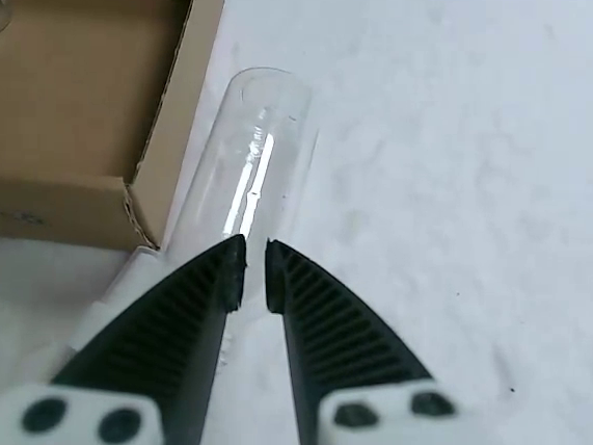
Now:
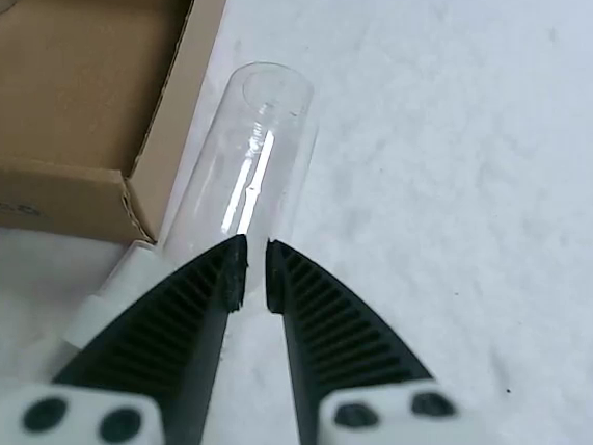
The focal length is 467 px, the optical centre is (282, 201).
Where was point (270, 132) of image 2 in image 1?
[270, 136]
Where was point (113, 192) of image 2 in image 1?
[115, 199]
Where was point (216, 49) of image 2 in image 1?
[214, 55]
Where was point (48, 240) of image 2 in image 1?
[50, 248]
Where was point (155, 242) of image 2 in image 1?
[158, 248]
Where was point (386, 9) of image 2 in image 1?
[382, 13]
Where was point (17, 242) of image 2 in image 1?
[19, 251]
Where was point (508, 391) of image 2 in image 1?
[512, 390]
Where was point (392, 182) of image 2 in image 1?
[391, 184]
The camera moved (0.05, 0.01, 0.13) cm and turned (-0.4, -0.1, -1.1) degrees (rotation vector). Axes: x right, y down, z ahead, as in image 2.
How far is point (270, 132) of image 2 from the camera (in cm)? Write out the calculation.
Same point in image 1: (270, 136)
Lens distortion: small
Corrected for the turn = (270, 136) rotated by (0.4, 0.1, 1.1) degrees = (272, 132)
Shift in x = 272 - 270 = 2 px, too small to triangulate
Estimated depth ≈ 20.9 cm
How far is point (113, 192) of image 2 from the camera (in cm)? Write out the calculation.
Same point in image 1: (115, 199)
Lens distortion: small
Corrected for the turn = (115, 199) rotated by (0.4, 0.1, 1.1) degrees = (116, 193)
Shift in x = 116 - 113 = 3 px, too small to triangulate
Estimated depth ≈ 14.5 cm
